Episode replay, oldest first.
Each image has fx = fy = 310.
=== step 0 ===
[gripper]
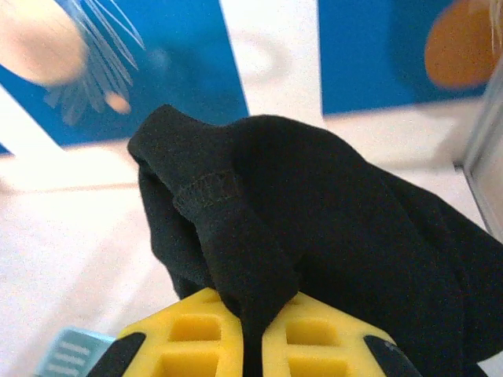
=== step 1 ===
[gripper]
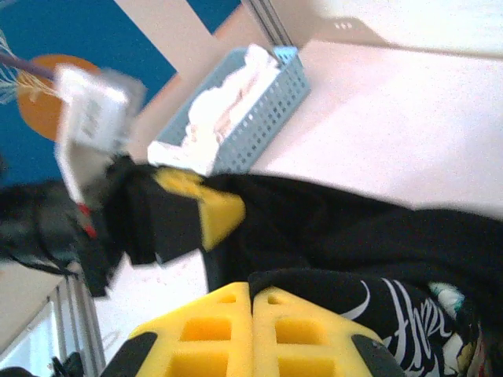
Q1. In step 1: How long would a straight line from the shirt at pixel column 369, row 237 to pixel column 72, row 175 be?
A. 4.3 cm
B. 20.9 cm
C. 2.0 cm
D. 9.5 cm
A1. B. 20.9 cm

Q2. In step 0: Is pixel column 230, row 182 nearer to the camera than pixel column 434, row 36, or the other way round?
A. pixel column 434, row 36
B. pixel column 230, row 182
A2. B. pixel column 230, row 182

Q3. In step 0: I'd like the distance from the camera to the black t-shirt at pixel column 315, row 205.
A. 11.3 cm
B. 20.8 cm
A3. A. 11.3 cm

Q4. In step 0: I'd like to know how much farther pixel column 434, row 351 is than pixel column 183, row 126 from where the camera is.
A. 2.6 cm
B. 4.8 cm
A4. A. 2.6 cm

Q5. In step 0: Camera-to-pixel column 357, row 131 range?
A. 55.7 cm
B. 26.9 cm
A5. A. 55.7 cm

